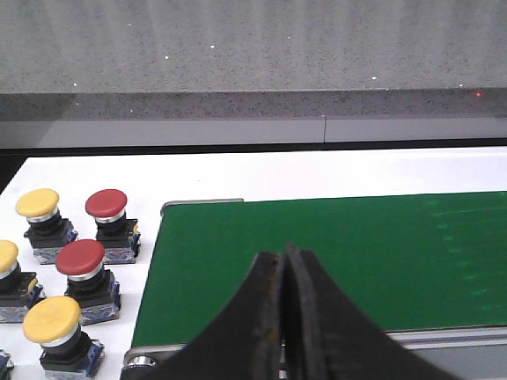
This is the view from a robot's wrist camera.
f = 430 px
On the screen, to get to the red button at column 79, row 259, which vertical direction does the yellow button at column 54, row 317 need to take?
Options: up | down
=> up
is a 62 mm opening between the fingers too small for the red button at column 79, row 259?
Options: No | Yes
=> No
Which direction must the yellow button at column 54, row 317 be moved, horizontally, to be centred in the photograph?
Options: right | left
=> right
